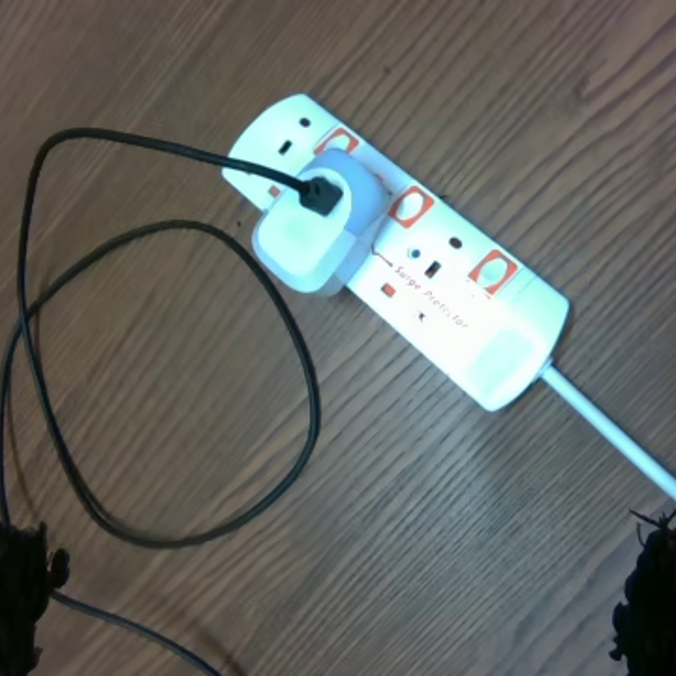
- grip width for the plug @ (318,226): 67mm
